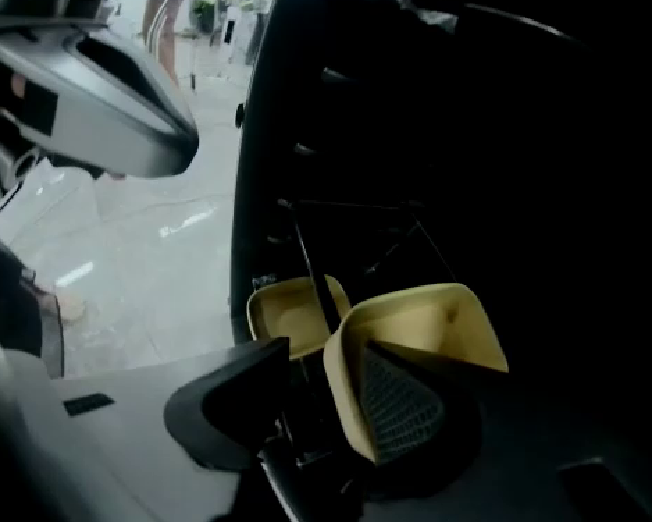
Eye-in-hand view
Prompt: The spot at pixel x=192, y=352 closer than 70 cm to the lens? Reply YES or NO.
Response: YES

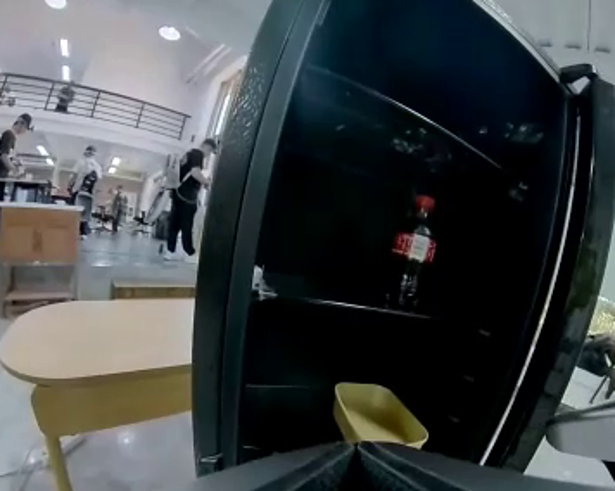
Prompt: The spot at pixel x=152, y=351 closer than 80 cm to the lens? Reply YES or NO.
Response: YES

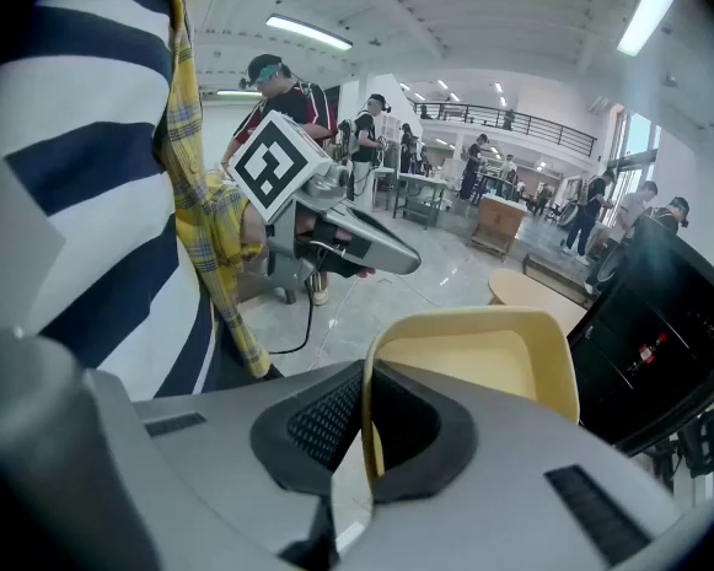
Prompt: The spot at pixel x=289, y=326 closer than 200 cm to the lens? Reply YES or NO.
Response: YES

